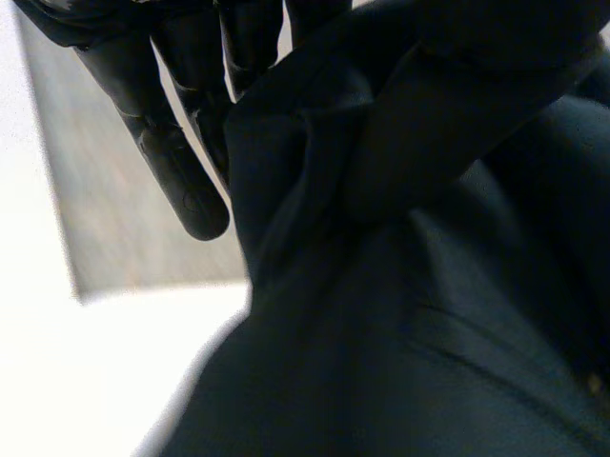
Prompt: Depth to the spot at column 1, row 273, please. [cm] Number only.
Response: 47.6

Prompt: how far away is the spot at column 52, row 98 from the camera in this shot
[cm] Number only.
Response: 55.9

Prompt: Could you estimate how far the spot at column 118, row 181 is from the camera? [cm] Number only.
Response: 59.3

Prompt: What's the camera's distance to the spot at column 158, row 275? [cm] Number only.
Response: 63.3

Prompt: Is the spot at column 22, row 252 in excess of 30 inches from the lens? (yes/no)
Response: no

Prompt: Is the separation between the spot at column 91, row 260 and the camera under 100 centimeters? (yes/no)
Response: yes

